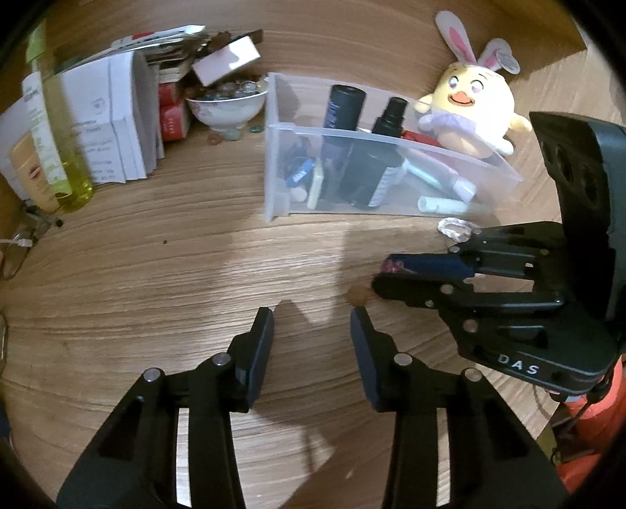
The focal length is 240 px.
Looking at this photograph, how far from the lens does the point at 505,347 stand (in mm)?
67

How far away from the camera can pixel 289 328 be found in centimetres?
13.1

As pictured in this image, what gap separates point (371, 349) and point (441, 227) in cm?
16.8

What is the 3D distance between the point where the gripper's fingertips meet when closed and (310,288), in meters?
0.022

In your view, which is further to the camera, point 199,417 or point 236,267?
point 236,267

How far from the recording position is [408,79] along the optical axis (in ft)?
1.041

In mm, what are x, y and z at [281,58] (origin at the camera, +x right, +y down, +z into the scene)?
(-45, -274, 254)

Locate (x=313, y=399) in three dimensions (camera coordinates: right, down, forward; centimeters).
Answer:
(0.0, 7.5, 10.7)

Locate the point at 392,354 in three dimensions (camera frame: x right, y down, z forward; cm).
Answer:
(2.9, 3.7, 7.9)

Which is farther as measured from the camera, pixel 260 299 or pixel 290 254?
pixel 290 254

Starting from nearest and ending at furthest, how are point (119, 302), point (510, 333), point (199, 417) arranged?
point (199, 417) → point (510, 333) → point (119, 302)

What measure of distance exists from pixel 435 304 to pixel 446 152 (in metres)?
0.112

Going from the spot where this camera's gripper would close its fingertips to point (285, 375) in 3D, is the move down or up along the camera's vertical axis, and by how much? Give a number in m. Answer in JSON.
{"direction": "down", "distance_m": 0.029}

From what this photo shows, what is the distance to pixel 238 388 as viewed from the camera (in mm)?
66

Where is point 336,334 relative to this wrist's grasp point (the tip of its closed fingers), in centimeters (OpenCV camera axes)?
(1.4, 1.2, 0.2)

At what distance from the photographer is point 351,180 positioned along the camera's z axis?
16.2cm

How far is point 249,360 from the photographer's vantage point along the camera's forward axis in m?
0.076

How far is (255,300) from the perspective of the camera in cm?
13.8

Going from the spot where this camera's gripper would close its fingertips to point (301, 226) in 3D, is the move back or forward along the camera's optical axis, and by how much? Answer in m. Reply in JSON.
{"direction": "forward", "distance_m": 0.049}

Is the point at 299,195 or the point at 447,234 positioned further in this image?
the point at 447,234

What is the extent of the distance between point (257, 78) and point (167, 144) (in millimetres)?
139

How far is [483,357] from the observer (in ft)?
0.238

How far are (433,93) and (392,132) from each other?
1.020ft

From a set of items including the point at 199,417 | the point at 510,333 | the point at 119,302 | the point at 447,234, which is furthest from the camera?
the point at 447,234

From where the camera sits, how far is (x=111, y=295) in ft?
0.387

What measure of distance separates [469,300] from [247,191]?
0.179 metres

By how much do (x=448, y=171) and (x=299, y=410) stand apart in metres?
0.194
